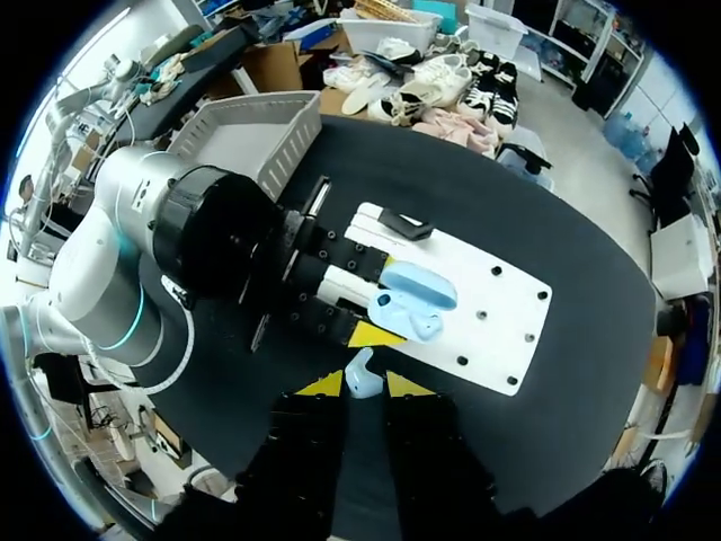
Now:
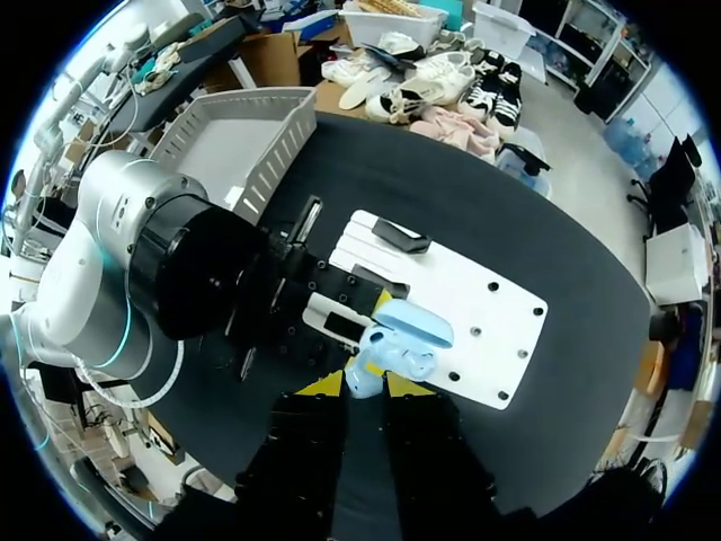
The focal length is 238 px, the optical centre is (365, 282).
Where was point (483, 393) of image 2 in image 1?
[492, 378]
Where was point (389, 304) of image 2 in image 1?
[395, 265]
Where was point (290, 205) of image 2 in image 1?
[298, 201]
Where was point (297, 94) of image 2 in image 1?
[302, 97]
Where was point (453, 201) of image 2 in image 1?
[454, 192]
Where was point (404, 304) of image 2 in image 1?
[410, 266]
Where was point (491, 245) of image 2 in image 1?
[492, 232]
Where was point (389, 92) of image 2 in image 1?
[389, 96]
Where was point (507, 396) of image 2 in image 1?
[516, 381]
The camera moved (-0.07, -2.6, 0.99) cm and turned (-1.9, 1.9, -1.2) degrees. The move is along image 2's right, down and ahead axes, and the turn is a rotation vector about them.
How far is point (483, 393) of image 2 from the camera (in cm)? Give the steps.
Same point in image 1: (492, 378)
Lens distortion: too large to triangulate
Depth by eye: about 25.3 cm
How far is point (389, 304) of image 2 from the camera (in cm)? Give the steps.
Same point in image 1: (395, 265)
Lens distortion: small
Without the rotation = (395, 265) rotated by (1.9, -1.9, 1.2) degrees = (388, 258)
Disparity in y = 258 - 304 = -46 px
Pixels from centre = 258 - 282 = -24 px
Depth = (focal length * move down - pixels from centre * move ahead) / disparity = (238 * (-2.6) - (-24) * 0.99) / (-46) = (-618.8 - (-23.76)) / (-46) = -595.04 / (-46) = 12.9 cm
